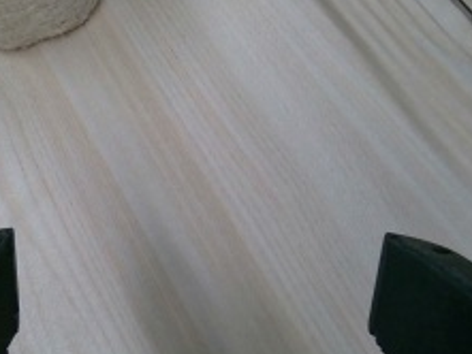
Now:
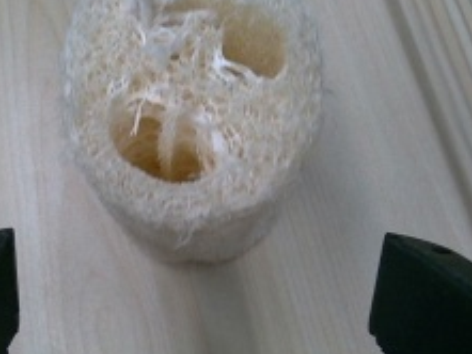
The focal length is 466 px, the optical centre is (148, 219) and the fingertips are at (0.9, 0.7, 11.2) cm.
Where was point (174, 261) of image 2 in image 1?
[24, 46]
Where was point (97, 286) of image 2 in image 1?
out of view
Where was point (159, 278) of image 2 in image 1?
[17, 69]
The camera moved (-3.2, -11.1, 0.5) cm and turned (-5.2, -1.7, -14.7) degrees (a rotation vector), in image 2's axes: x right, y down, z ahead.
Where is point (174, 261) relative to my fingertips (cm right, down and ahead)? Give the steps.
Match in image 1: (24, 46)
Lens distortion: small
Corrected for the turn = (24, 46) rotated by (5.2, 1.7, 14.7) degrees = (89, -28)
Parallax in y = -28 − 261 = -289 px
Pixels from centre = -28 − 219 = -247 px
Depth = (focal length × move down − pixels from centre × move ahead) / parallax = (466 × (-11.1) − (-247) × 0.5) / (-289) = (-5172.6 − (-123.5)) / (-289) = -5049.1 / (-289) = 17.5 cm
Right of the camera = (x − centre x) × depth / focal length = (174 − 148) × 17.5 / 466 = 1.0 cm
Down from the camera = (y − centre y) × depth / focal length = (261 − 219) × 17.5 / 466 = 1.6 cm
From the fingertips = (right, down, depth) − fingertips = (1.0, 1.6, 17.5) − (0.9, 0.7, 11.2) = (0.1, 0.9, 6.3) cm
Between the fingers? no
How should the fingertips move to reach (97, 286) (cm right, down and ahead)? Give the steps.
Match in image 1: out of view, so can't triangulate
Estimated depth ≈ 17.7 cm
Right of the camera = (x − centre x) × depth / focal length = (97 − 148) × 17.7 / 466 = -1.9 cm
Down from the camera = (y − centre y) × depth / focal length = (286 − 219) × 17.7 / 466 = 2.5 cm
From the fingertips = (right, down, depth) − fingertips = (-1.9, 2.5, 17.7) − (0.9, 0.7, 11.2) = (-2.8, 1.8, 6.5) cm
Between the fingers? no
